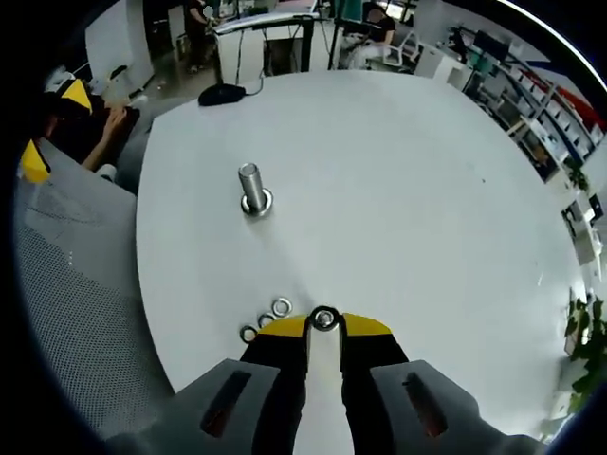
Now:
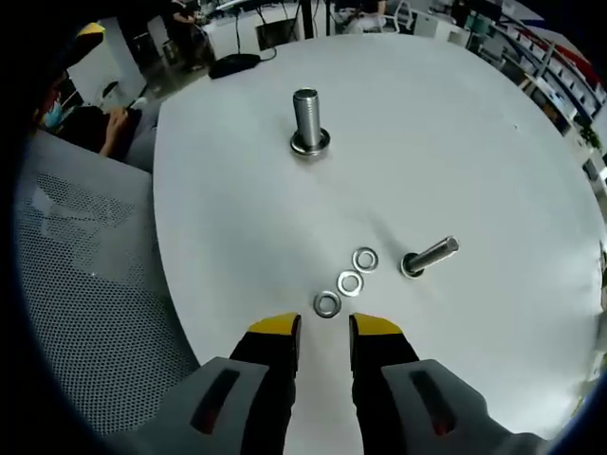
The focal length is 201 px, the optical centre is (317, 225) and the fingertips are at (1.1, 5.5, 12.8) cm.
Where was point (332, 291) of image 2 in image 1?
[254, 325]
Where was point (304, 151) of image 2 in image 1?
[250, 211]
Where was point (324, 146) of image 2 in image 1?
[267, 209]
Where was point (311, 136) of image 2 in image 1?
[256, 201]
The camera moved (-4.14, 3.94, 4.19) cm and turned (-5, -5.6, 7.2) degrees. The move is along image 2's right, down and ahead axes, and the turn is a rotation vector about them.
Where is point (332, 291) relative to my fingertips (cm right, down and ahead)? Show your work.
Same point in image 1: (254, 325)
Lens distortion: too large to triangulate
Depth by eye ≈ 13.6 cm
Right of the camera ≈ 1.0 cm
Down from the camera ≈ 4.7 cm
Offset = (right, down, depth) − fingertips = (1.0, 4.7, 13.6) − (1.1, 5.5, 12.8) = (-0.1, -0.8, 0.8) cm
Between the fingers? maybe
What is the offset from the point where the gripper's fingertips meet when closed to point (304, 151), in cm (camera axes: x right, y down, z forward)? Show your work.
Same point in image 1: (250, 211)
Lens distortion: too large to triangulate
Depth by eye ≈ 16.6 cm
Right of the camera ≈ -1.1 cm
Down from the camera ≈ -6.5 cm
Offset = (right, down, depth) − fingertips = (-1.1, -6.5, 16.6) − (1.1, 5.5, 12.8) = (-2.2, -12.0, 3.8) cm
Between the fingers? no
